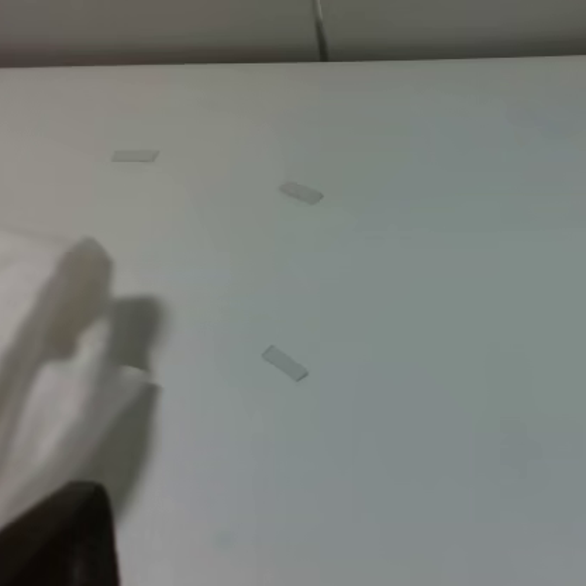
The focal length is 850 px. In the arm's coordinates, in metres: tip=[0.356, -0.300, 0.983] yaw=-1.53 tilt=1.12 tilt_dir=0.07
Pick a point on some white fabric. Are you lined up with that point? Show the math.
White fabric: at (41, 390)
Spot straight below the gripper: below the image
Offset right in the image ≈ -0.184 m
Offset up in the image ≈ 0.181 m
Image right, in the arm's axes = (cos(yaw), sin(yaw)) = (cos(-1.53), sin(-1.53)) = (0.041, -0.999)
Image up, in the arm's axes = (-sin(yaw), cos(yaw)) = (0.999, 0.041)
Move = offset right × image right + offset up × image up = -0.184 × (0.041, -0.999) + 0.181 × (0.999, 0.041) = (0.173, 0.191) m
New position = tip + move = (0.356, -0.300) + (0.173, 0.191) = (0.529, -0.109) m
Distance to move = √(0.173² + 0.191²) = 0.258 m
Lined up (within 0.02 m)? 0.258 ≥ 0.02, so no
